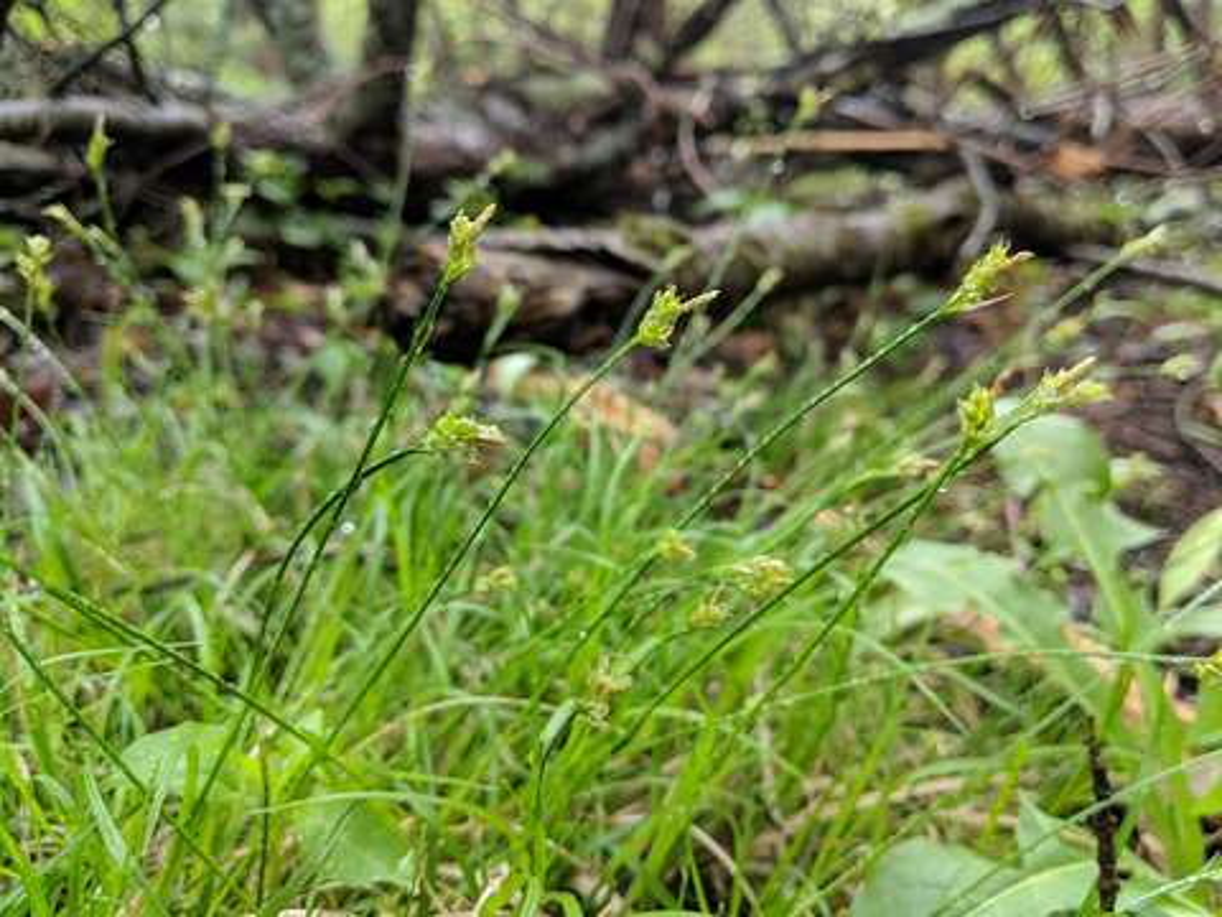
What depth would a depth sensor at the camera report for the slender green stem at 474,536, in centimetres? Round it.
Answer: 29
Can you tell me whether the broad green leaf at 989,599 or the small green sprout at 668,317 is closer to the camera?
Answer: small green sprout
